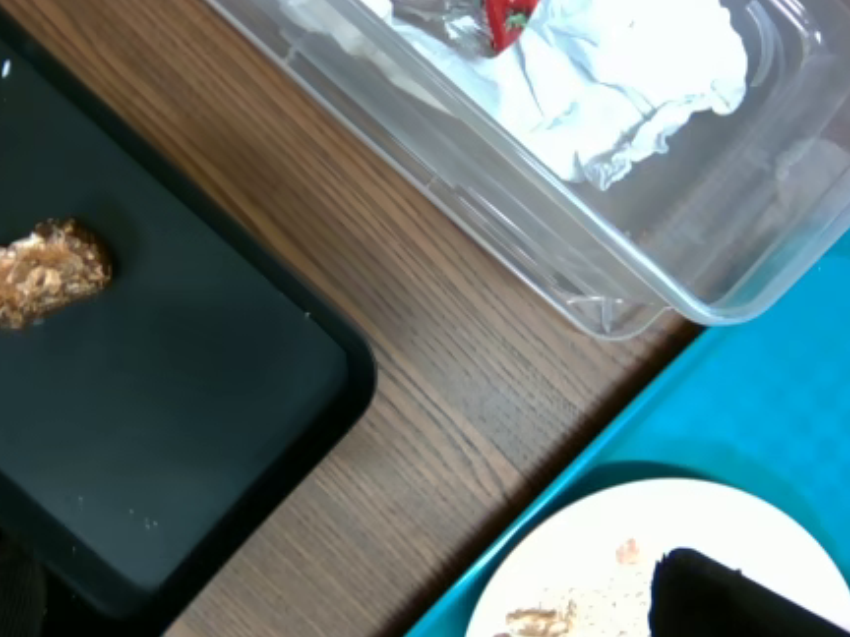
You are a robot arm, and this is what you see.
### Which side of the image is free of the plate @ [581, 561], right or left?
Left

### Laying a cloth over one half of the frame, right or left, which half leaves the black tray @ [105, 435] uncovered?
Right

